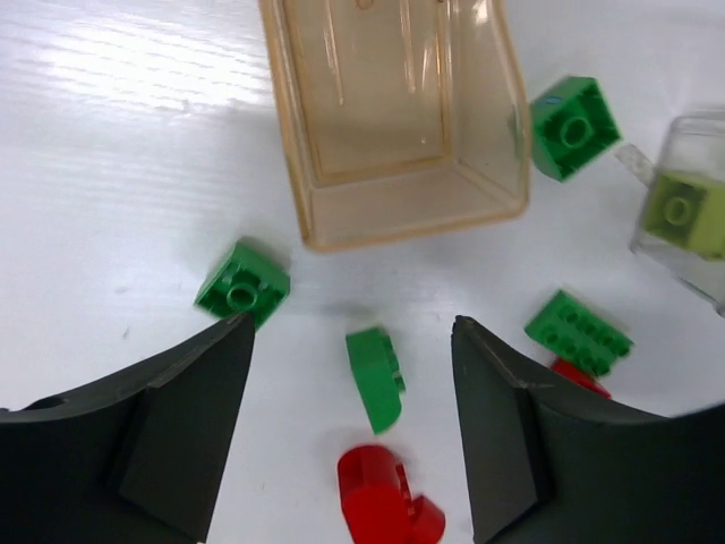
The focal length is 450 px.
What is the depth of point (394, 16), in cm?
18.1
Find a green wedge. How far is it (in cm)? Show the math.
Pixel: (376, 377)
Edge pixels: (362, 330), (394, 423)
Apparent size = √((394 - 362)² + (423 - 330)²) = 98 px
Physical size ≈ 5.2 cm
Distance = focal length · physical size / apparent size = 450 · 5.2 / 98 = 23.9 cm
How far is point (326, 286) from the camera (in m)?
0.231
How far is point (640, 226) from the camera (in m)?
0.240
